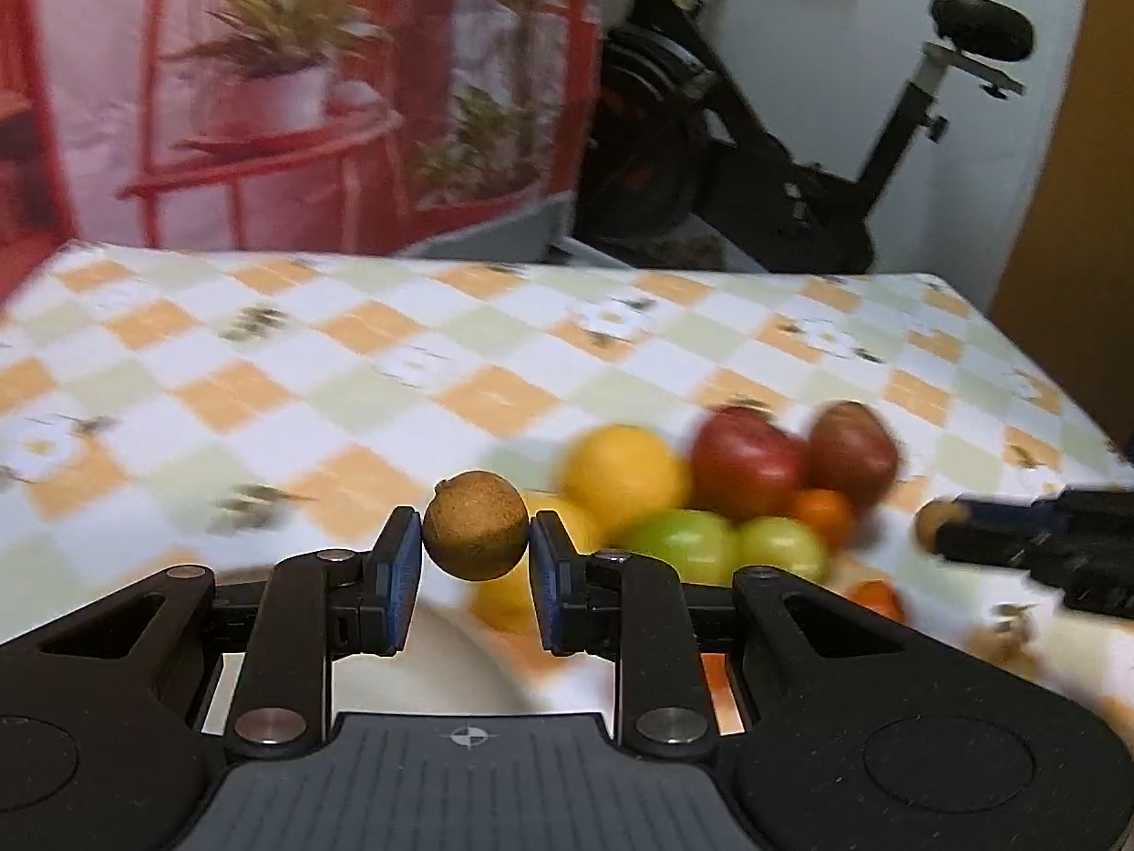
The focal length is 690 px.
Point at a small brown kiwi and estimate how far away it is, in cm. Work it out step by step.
Position in the image: (476, 523)
Edges: (475, 471), (475, 581)
Span in pixels = 581 - 471 = 110 px
Real span ~ 2.5 cm
Distance = focal length * real span / span in pixels = 690 * 2.5 / 110 = 15.7 cm
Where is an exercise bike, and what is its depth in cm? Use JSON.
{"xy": [654, 173], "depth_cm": 140.8}
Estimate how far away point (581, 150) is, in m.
1.402
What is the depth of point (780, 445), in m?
0.305
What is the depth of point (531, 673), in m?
0.262
